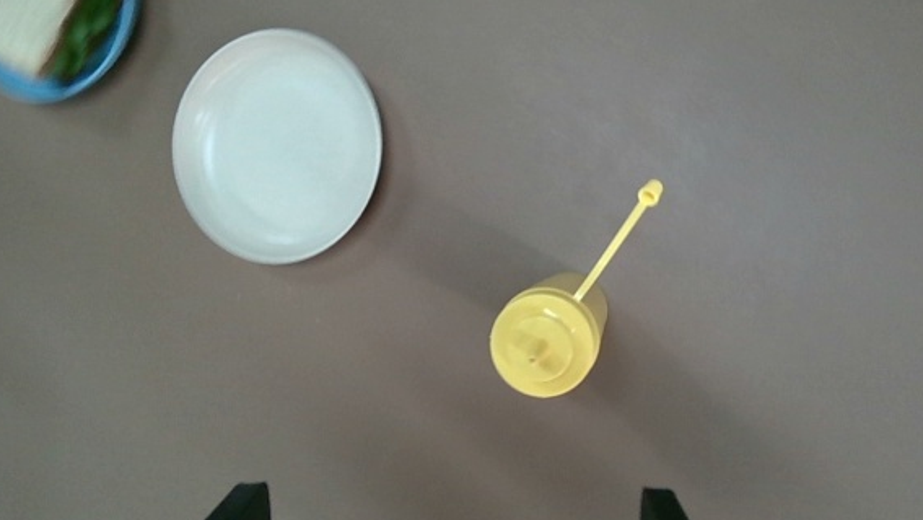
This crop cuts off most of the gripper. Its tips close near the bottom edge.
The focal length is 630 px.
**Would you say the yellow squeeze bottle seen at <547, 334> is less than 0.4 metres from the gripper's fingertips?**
Yes.

